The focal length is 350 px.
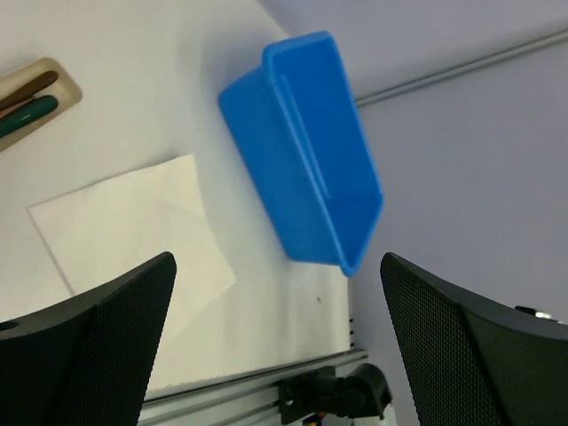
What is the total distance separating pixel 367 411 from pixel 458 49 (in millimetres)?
866

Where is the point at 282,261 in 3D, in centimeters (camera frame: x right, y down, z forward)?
(-0.4, 8.4, 63.4)

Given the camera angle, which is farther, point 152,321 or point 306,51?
point 306,51

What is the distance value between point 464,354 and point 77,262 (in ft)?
1.167

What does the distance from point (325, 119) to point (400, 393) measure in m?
0.681

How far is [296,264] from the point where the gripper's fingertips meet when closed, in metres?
0.531

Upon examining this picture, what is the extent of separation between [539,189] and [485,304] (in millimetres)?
864

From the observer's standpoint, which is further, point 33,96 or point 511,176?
point 511,176

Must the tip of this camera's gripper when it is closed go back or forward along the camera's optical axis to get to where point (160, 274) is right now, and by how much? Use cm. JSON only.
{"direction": "back", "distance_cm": 2.1}

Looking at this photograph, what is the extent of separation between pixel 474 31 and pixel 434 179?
1.186ft

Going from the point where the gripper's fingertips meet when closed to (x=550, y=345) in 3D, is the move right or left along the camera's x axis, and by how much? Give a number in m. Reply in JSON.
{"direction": "right", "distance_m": 0.046}

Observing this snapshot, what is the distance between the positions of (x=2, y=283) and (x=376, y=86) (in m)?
1.004

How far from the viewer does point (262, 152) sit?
55.4 cm

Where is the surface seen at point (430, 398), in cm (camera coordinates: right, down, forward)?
(4.3, 5.3, 10.1)

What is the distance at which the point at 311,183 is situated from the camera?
1.729 feet

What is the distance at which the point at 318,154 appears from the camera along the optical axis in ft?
2.715

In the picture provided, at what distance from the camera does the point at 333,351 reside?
0.757 metres

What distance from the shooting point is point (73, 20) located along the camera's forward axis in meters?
0.368

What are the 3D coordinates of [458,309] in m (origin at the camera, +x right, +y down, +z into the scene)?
(0.043, 0.023, 0.085)

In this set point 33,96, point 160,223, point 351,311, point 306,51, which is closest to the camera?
point 33,96

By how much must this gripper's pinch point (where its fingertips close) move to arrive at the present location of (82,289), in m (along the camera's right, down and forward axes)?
(-0.196, 0.055, 0.189)

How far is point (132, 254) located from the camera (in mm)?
389

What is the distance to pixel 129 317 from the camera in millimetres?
102

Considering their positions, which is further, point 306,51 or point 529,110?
point 529,110

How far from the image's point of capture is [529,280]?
29.58 inches

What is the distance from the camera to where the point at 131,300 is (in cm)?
10.4

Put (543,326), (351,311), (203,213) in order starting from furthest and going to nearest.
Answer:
(351,311)
(203,213)
(543,326)
